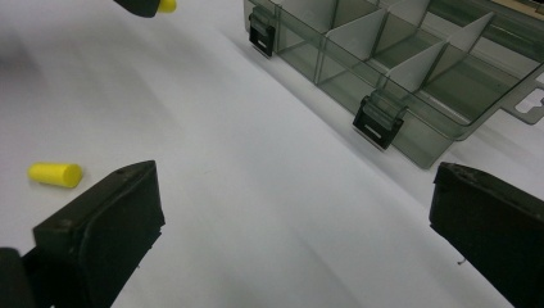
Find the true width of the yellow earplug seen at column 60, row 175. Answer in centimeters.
1.1 centimeters
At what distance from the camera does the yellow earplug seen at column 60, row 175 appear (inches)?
5.6 inches
